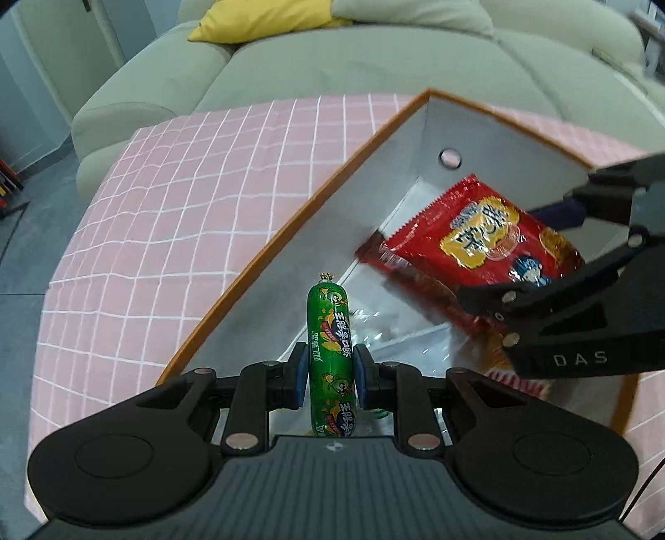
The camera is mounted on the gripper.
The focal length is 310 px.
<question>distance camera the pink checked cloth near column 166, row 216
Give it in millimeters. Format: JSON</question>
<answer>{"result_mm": 324}</answer>
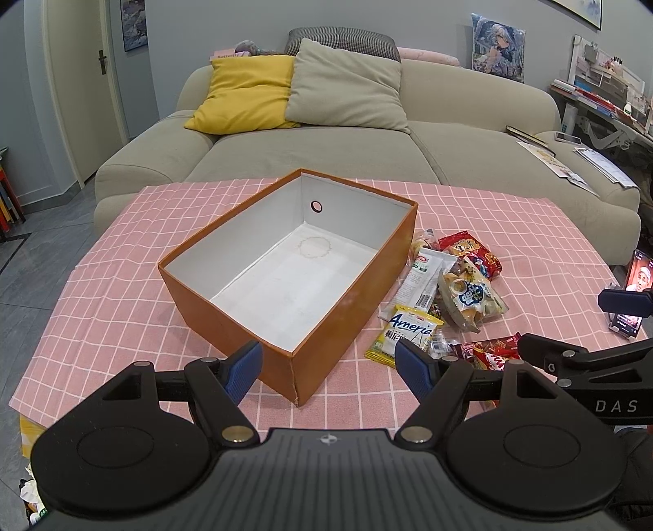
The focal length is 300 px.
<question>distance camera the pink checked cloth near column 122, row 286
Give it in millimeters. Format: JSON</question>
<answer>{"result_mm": 446}</answer>
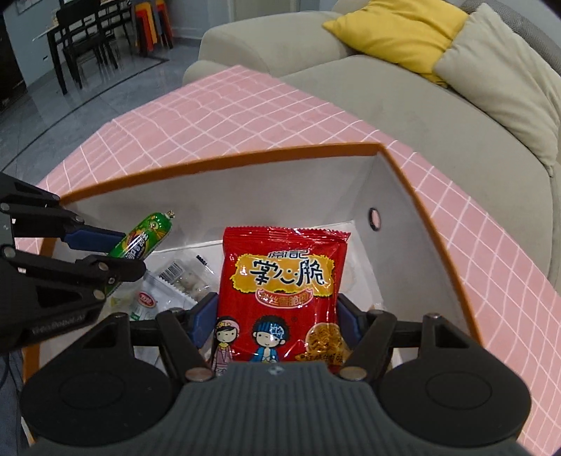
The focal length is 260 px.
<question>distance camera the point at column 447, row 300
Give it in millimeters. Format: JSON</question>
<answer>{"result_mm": 145}</answer>
